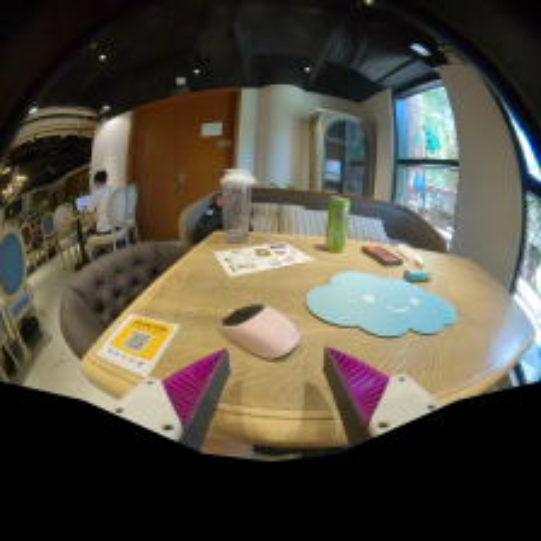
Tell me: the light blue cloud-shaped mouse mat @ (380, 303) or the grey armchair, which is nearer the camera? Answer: The light blue cloud-shaped mouse mat
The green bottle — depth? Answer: 552 mm
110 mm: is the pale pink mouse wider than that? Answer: Nope
